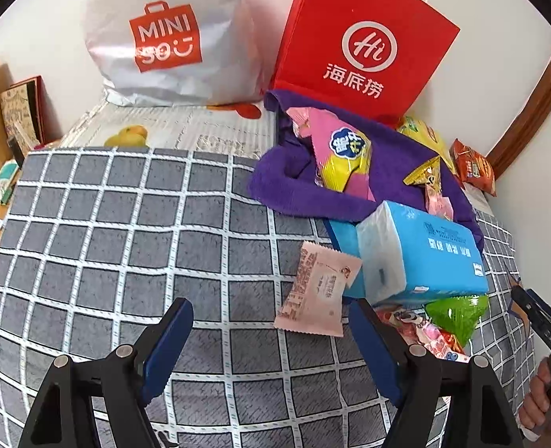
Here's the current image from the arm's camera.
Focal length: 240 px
From the lens, the pink snack packet located at (317, 293) is about 179 mm away.
From the lens, the tissue pack located at (426, 255) is about 181 mm away.
From the lens, the checked bed located at (118, 239) is about 174 mm away.
